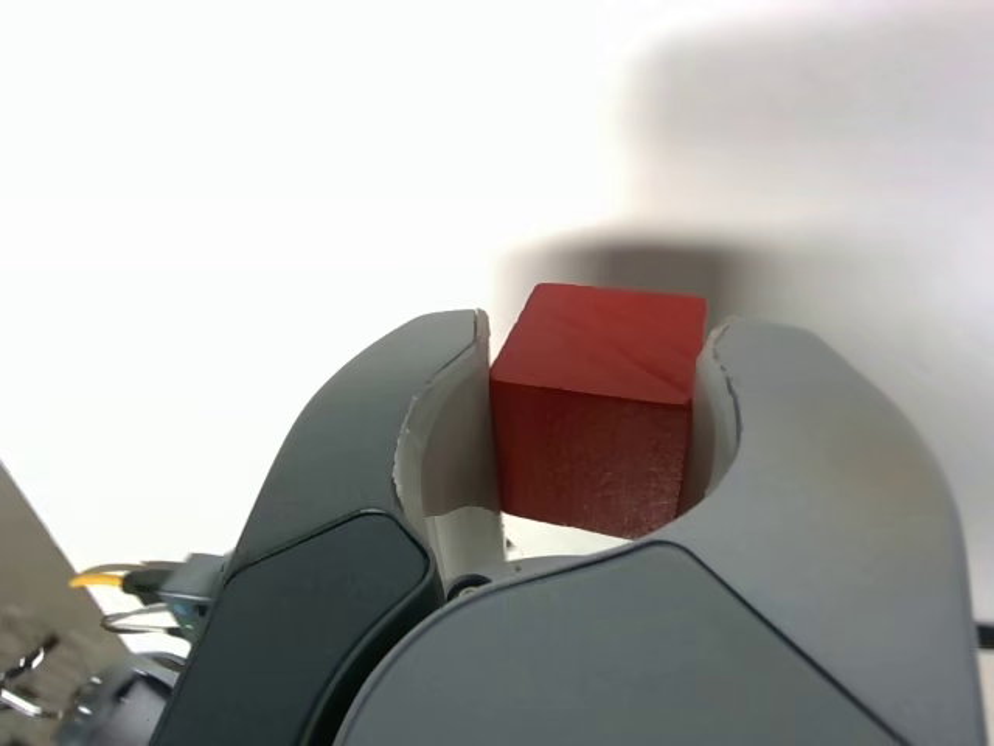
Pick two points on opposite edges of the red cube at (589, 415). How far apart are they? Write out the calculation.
Actual span ~ 5.1 cm
Opposite edges: (575, 526), (605, 290)
Span in pixels = sqrt((605 - 575)**2 + (526 - 290)**2) = 238 px
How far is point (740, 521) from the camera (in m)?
0.06
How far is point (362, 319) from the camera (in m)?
0.25
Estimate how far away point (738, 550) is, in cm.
6.1
